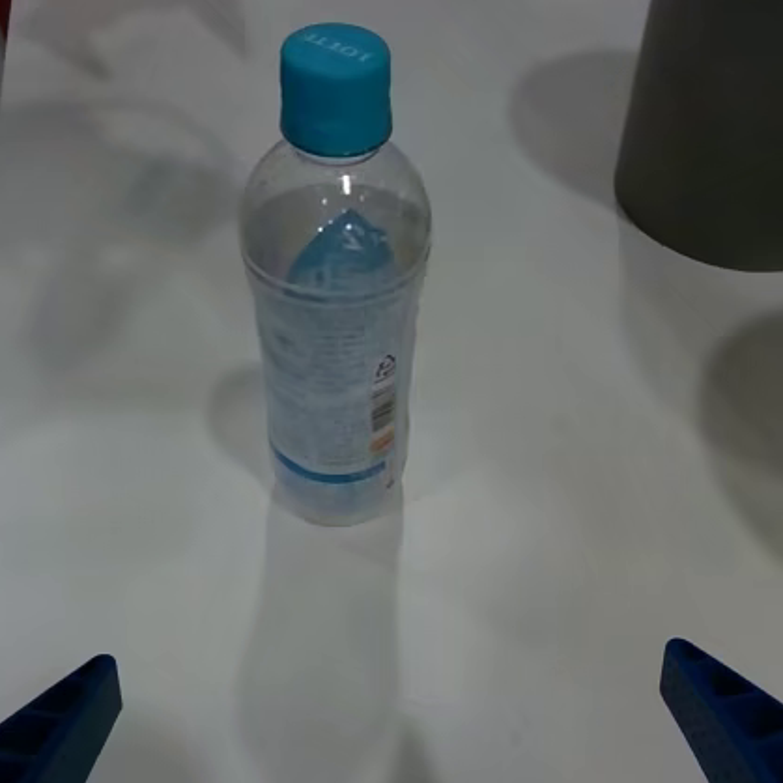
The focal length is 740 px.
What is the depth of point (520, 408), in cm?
40.2
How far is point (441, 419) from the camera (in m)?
0.396
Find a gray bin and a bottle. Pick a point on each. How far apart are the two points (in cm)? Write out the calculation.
Gray bin: pixel (740, 62), depth ≈ 37.5 cm
Bottle: pixel (335, 288), depth ≈ 23.1 cm
Difference across the image ≈ 25.1 cm
Depth difference = 37.5 − 23.1 = 14.4 cm
Straight-line distance = √(difference across the image² + depth difference²) = √(25.1² + 14.4²) = 28.9 cm
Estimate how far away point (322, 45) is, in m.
0.195
